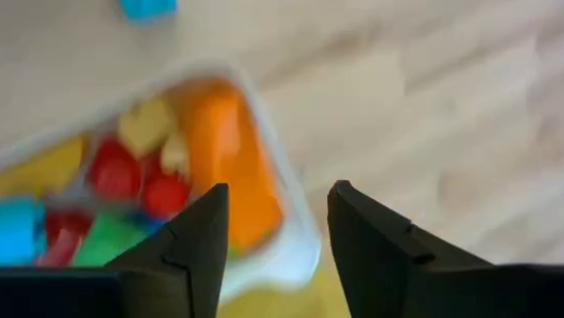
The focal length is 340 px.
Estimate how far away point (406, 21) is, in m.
0.277
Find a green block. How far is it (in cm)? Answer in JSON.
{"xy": [114, 235], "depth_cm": 19.9}
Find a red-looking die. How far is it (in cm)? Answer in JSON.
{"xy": [114, 173], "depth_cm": 19.5}
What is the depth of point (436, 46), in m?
0.290
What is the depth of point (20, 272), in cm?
3.5
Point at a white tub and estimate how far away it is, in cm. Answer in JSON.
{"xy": [279, 266], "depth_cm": 21.0}
